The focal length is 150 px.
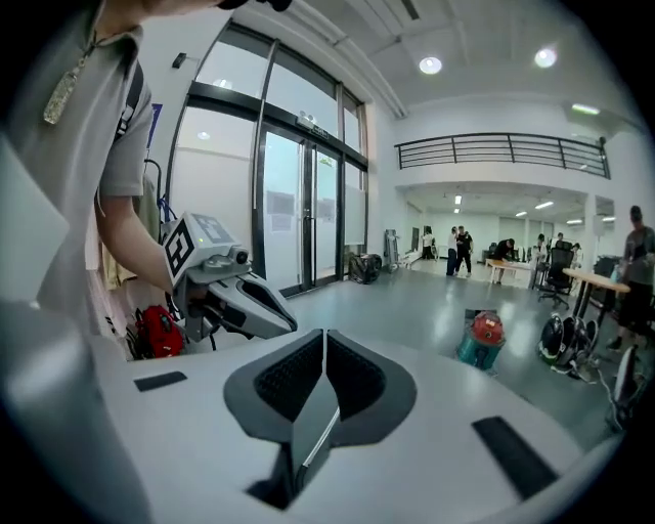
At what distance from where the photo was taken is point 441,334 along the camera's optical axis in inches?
51.27

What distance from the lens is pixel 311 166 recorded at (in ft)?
7.451

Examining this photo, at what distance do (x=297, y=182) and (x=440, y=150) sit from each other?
13.277ft

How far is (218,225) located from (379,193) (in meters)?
3.784

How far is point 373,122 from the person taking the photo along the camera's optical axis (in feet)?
9.981

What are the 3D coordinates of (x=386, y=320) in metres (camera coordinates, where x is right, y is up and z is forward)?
(0.750, -0.759, 1.674)

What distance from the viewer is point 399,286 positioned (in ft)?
9.381

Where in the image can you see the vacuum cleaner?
(481,342)

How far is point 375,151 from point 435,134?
2089 millimetres

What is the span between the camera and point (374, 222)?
3526mm

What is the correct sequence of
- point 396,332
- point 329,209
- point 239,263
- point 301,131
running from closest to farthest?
1. point 239,263
2. point 396,332
3. point 301,131
4. point 329,209

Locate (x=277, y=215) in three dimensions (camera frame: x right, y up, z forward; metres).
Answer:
(-0.616, 0.567, 2.034)

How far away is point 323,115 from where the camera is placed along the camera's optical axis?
2340 mm

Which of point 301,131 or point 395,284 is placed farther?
point 395,284

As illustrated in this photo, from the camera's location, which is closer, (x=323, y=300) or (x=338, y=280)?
(x=323, y=300)

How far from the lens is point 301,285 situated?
8.112ft

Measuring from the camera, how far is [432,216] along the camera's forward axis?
7.189m

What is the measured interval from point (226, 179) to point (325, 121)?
2247mm
